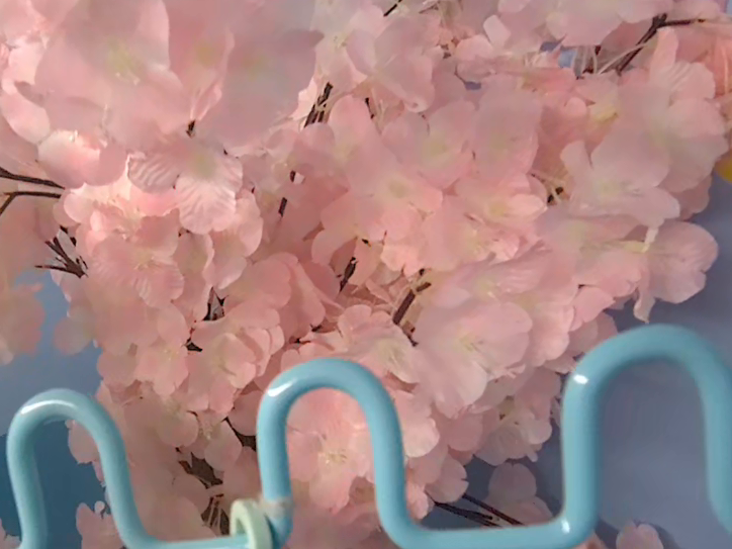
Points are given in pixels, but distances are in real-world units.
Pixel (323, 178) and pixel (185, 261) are 7.1 centimetres apart.
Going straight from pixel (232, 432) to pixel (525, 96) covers 18.1 centimetres.
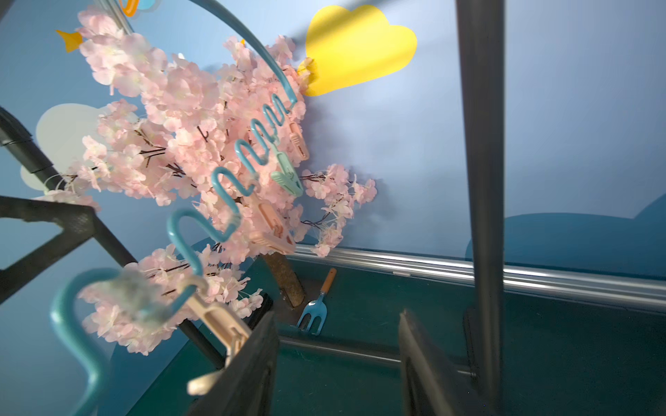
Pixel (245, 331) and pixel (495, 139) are 17.5 centimetres apart.
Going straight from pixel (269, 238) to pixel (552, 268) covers 58.9 centimetres.
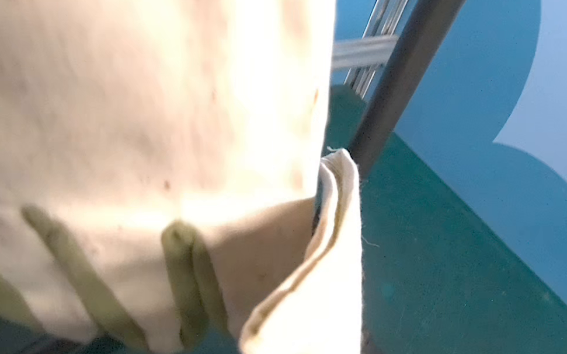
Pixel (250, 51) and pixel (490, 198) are 62.9 centimetres apart.
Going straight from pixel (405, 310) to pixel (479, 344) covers 9.4 centimetres.
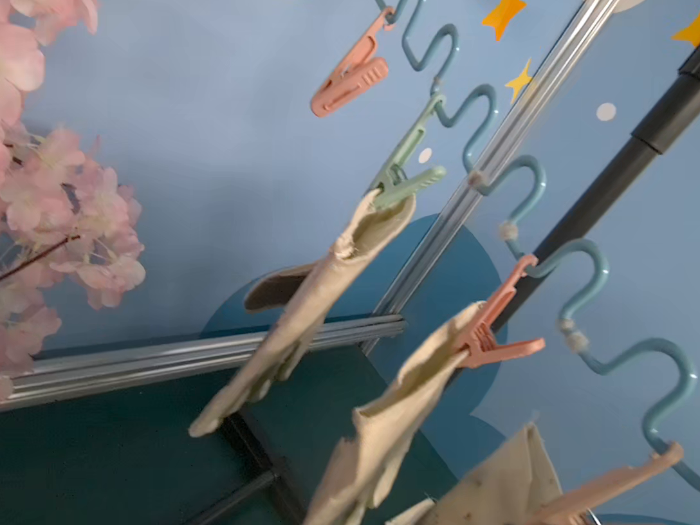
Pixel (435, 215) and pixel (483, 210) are 8.9 centimetres apart.
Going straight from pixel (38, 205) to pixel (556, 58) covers 72.2 centimetres.
